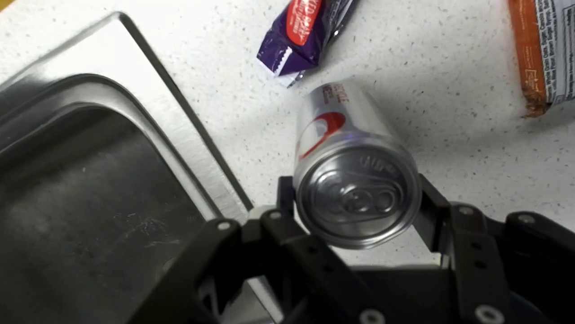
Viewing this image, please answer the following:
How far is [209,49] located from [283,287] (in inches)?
7.36

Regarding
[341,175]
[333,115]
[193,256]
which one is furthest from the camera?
[333,115]

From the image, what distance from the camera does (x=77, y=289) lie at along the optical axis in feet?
1.17

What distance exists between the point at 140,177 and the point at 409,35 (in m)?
0.24

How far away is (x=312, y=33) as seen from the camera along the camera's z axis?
0.20 meters

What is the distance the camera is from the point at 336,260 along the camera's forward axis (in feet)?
0.30

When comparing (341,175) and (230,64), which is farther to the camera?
(230,64)

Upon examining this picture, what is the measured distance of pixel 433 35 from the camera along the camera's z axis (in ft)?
0.71

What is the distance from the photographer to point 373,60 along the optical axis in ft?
0.74

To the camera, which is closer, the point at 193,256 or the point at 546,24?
the point at 193,256

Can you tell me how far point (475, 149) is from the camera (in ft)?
0.79

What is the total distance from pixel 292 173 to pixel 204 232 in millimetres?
158

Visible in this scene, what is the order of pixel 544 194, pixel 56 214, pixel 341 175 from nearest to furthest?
pixel 341 175, pixel 544 194, pixel 56 214

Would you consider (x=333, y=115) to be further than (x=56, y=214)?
No

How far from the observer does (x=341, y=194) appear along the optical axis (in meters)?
0.15

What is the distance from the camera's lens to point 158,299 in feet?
0.28

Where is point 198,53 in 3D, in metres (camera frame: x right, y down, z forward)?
(-0.066, -0.079, 0.240)

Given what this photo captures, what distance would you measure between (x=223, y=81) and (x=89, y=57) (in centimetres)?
9.9

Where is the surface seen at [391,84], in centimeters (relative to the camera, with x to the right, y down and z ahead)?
(7.1, -5.4, 23.1)

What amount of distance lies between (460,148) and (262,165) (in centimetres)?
15.0

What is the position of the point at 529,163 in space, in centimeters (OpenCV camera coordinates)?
(17.4, 0.1, 23.9)

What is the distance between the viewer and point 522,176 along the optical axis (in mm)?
243

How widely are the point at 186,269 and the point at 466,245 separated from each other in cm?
8.3
